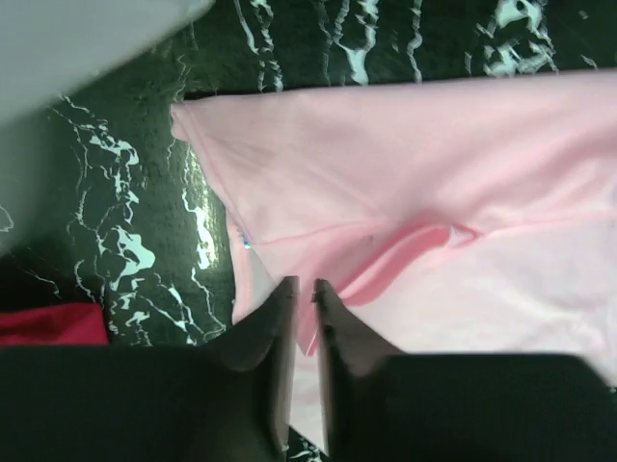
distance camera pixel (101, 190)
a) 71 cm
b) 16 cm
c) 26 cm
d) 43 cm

c)

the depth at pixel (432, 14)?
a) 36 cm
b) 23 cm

b)

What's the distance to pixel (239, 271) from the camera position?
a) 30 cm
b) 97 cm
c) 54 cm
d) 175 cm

a)

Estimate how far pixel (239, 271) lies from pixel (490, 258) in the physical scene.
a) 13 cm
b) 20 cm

b)

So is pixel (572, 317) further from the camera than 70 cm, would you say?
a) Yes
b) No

b)

